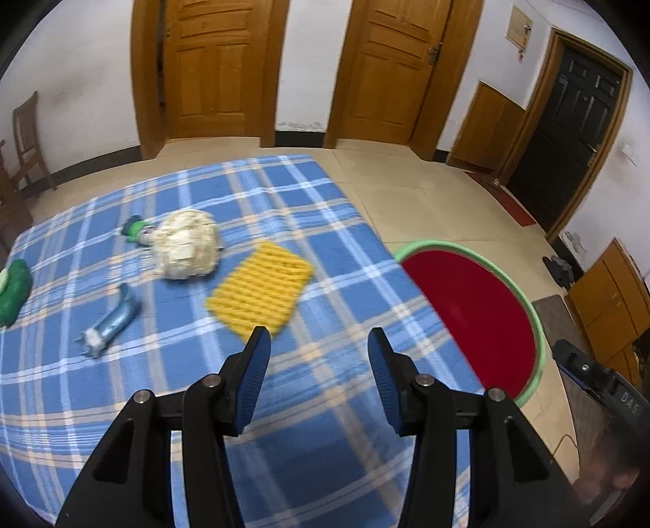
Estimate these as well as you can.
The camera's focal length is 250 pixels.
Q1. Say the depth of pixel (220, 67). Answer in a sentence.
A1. The range from the camera to pixel (220, 67) is 118.8 cm.

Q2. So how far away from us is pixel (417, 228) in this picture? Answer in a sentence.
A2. Pixel (417, 228) is at a depth of 121.4 cm.

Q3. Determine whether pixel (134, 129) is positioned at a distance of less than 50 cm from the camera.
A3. no

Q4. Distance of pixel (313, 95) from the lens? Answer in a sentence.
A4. From where the picture was taken, pixel (313, 95) is about 132.9 cm away.

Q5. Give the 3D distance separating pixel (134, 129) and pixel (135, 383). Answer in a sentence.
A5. The actual distance between pixel (134, 129) and pixel (135, 383) is close to 183.1 cm.

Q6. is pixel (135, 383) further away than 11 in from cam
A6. no

